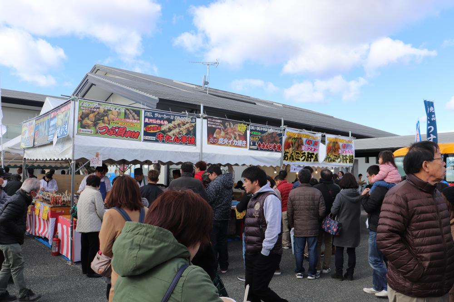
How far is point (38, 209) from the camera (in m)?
8.293
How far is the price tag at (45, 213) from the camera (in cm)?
757.0
